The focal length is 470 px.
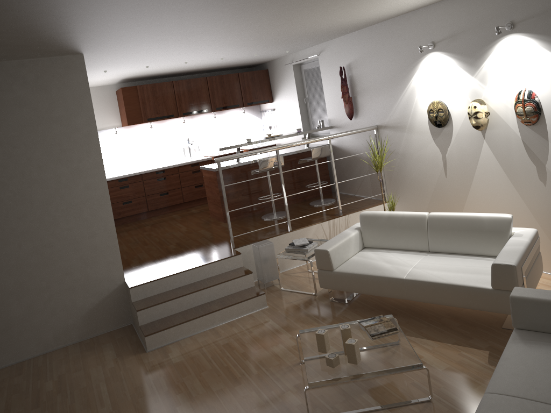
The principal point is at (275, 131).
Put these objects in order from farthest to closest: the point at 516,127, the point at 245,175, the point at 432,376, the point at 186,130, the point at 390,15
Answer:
the point at 186,130 → the point at 245,175 → the point at 390,15 → the point at 516,127 → the point at 432,376

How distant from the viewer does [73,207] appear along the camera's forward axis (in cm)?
465

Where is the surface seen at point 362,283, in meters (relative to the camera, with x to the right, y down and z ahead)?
(0.78, 1.36, 4.21)

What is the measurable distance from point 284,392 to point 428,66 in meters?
3.69

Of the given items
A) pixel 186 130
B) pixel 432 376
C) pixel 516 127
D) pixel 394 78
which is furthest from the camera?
pixel 186 130

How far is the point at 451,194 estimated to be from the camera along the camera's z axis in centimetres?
537

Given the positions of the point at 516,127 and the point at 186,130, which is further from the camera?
the point at 186,130

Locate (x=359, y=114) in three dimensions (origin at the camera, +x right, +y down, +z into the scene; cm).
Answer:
(119, -23, 664)

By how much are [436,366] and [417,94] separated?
10.3 feet

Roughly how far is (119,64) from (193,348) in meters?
3.50

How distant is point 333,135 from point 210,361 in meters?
3.11

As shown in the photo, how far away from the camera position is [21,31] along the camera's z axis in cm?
338

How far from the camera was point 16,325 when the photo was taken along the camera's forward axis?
441cm

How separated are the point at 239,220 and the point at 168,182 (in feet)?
6.37

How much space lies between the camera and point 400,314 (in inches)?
163

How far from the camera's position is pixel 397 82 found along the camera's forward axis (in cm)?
584

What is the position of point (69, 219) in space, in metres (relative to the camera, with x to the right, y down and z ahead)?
(-2.02, 0.86, 4.63)

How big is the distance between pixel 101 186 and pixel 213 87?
3.96 m

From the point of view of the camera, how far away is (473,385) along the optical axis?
3045mm

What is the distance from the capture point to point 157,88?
26.2ft

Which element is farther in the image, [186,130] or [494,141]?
[186,130]

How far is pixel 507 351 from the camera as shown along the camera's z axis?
106 inches

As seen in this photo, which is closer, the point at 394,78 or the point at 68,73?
the point at 68,73
